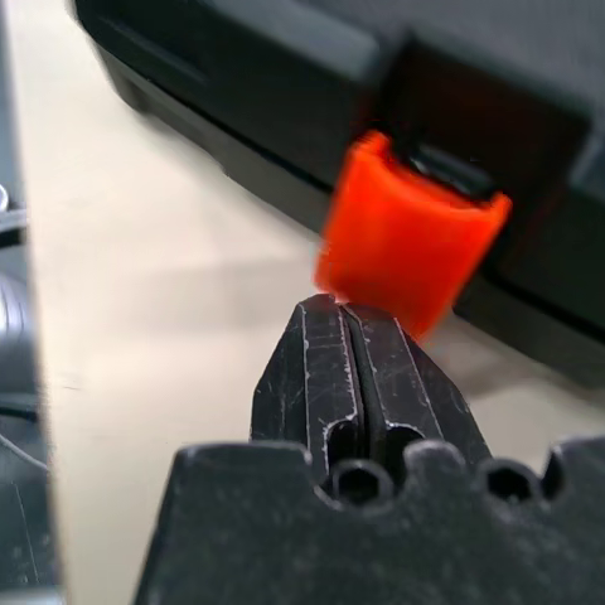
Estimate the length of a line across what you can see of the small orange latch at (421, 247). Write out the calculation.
Actual size ≈ 2.9 cm
Edges: (333, 203), (472, 272)
Size in the image = √((472 − 333)² + (272 − 203)²) = 155 px
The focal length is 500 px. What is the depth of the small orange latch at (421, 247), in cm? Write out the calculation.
Depth = focal length × actual size ÷ size in the image = 500 × 2.9 ÷ 155 = 9.4 cm
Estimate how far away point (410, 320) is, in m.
0.099
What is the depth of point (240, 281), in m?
0.137
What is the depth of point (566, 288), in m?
0.097
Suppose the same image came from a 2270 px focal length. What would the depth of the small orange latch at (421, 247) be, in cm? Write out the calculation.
Depth = focal length × actual size ÷ size in the image = 2270 × 2.9 ÷ 155 = 42.5 cm
